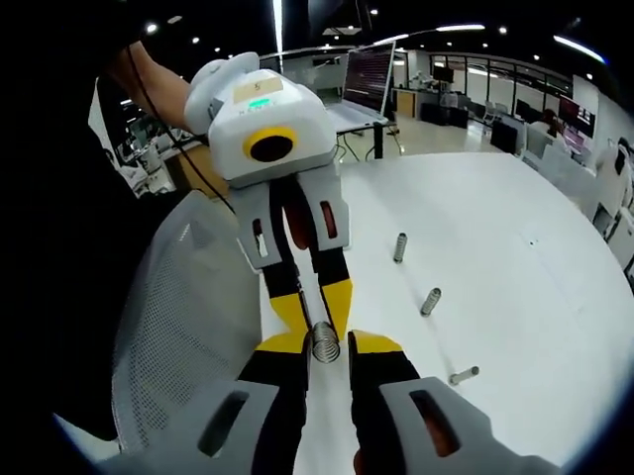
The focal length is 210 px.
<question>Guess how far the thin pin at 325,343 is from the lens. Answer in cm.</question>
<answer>12.7 cm</answer>
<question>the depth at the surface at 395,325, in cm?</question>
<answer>25.8 cm</answer>
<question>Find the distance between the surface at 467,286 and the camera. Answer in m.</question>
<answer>0.278 m</answer>
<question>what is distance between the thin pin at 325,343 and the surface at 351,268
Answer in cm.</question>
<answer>21.7 cm</answer>
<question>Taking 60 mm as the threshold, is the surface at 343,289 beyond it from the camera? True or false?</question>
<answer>true</answer>
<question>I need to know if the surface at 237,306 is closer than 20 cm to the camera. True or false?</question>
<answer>false</answer>
